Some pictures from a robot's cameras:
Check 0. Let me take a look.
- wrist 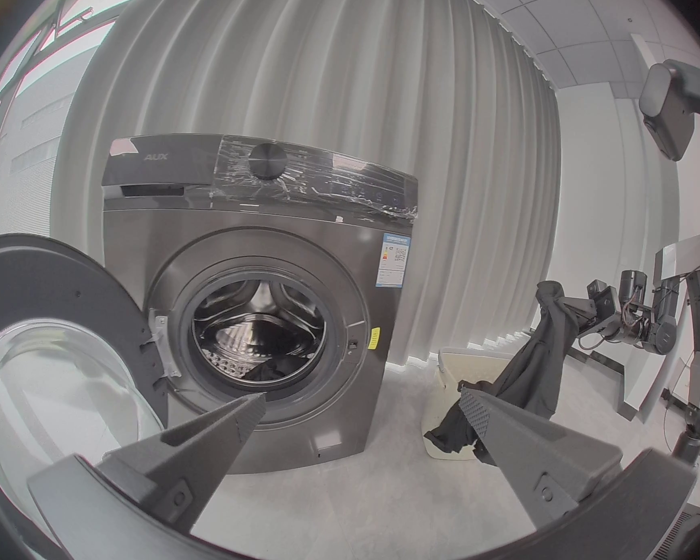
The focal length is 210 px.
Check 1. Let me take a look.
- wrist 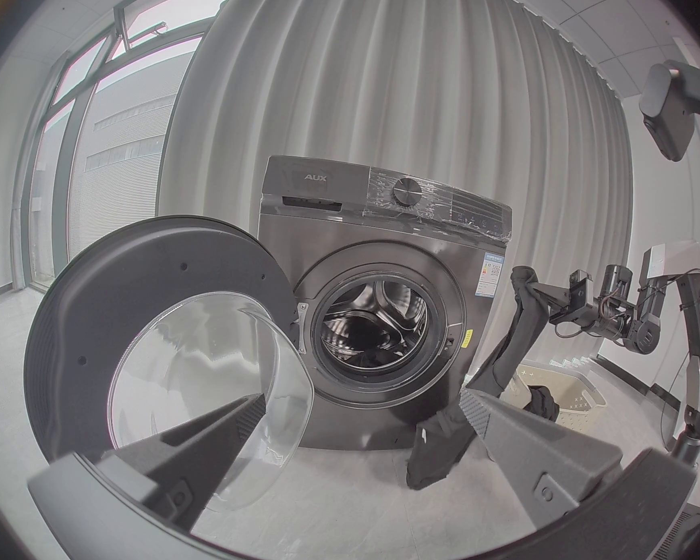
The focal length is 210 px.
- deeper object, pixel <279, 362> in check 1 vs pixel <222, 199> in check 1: pixel <222, 199> in check 1
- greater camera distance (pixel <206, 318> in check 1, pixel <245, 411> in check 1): pixel <206, 318> in check 1
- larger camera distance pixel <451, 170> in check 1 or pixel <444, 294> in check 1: pixel <451, 170> in check 1
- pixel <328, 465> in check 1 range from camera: 52.1 cm
